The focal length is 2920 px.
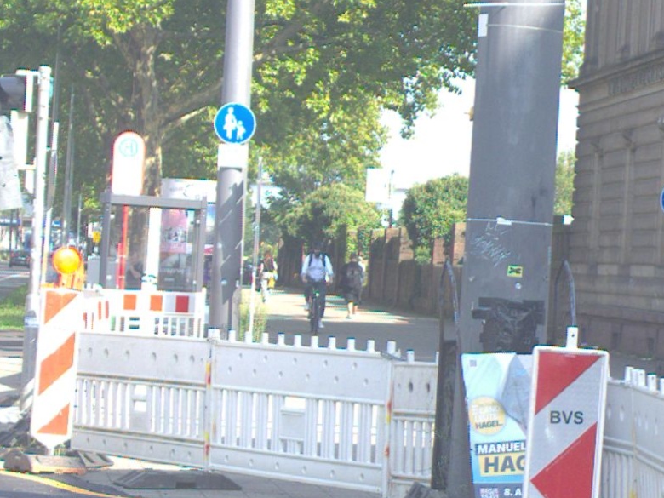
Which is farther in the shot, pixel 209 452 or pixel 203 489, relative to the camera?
pixel 209 452

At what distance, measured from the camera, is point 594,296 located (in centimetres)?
5891

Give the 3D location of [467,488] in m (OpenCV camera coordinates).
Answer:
(0.73, 1.27, 15.60)

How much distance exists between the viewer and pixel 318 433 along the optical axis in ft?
64.2

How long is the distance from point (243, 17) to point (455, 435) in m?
59.3

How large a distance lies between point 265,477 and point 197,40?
53.9 m

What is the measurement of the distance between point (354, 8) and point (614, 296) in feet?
42.3

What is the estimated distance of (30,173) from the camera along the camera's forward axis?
29.6 meters

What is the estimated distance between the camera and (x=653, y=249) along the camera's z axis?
2086 inches

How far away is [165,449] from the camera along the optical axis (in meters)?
21.2

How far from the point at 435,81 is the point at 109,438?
5708 cm

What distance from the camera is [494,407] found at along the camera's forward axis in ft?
48.7

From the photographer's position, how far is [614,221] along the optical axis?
188ft

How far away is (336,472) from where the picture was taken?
19325mm

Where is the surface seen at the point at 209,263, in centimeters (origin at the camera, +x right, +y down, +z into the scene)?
(-203, 24, 4852)

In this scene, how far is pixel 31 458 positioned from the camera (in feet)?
66.9

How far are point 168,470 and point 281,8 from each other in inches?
1920

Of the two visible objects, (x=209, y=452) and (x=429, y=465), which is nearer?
(x=429, y=465)

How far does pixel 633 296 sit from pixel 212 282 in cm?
1305

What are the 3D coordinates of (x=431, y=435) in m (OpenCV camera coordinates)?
(0.62, 1.17, 18.42)
